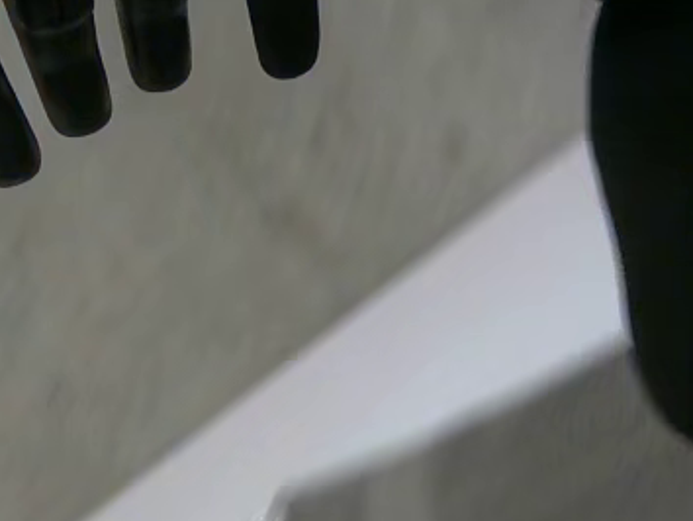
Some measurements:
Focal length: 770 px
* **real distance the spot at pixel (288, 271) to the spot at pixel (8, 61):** 27.6 centimeters.
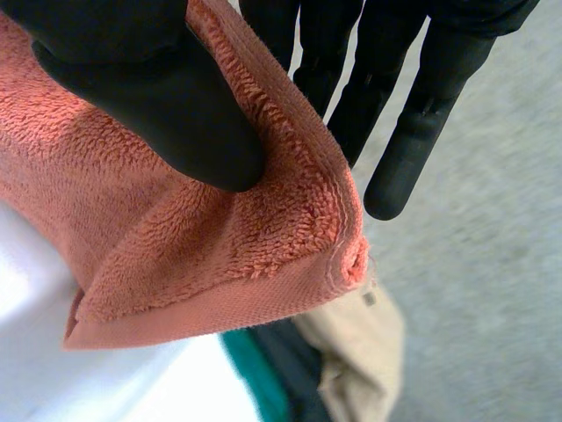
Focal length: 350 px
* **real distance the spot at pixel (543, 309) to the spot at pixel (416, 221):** 28.2 centimeters.
